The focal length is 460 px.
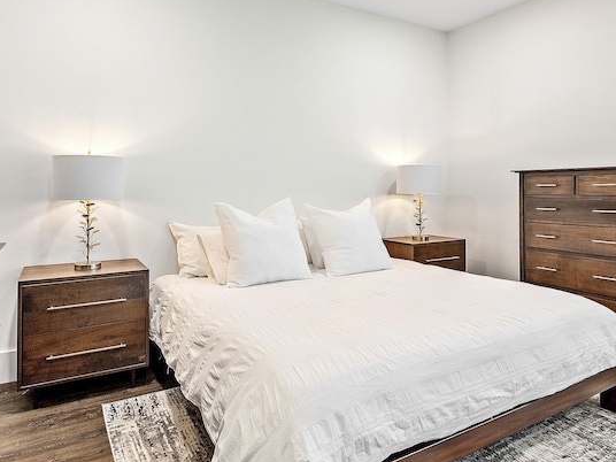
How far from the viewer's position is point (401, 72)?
4.35 m

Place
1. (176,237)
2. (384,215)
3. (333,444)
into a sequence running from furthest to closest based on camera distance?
1. (384,215)
2. (176,237)
3. (333,444)

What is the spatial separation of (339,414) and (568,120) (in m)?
3.34

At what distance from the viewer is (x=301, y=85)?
380 centimetres

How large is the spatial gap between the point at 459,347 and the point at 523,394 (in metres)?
0.38

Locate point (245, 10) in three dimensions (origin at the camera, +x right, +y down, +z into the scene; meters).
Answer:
(-0.48, -1.70, 3.53)

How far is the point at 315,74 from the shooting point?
3858mm

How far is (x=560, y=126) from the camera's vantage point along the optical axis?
12.1 ft

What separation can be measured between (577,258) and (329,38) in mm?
2649

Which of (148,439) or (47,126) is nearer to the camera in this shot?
(148,439)

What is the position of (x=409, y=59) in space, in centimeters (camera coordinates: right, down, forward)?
(100, -168, 440)

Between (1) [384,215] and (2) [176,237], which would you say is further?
(1) [384,215]

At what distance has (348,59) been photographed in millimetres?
4026

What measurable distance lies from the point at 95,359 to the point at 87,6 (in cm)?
223

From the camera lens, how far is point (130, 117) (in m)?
3.17

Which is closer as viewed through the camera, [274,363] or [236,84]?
[274,363]

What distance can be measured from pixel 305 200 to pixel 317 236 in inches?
25.1

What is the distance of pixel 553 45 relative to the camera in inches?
146

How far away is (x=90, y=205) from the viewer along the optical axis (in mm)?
3043

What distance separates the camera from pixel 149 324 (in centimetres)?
293

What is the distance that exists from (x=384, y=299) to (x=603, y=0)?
296cm

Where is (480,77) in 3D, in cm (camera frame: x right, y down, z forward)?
(169, -150, 435)

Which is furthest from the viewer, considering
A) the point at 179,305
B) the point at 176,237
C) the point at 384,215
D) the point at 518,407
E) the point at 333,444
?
the point at 384,215
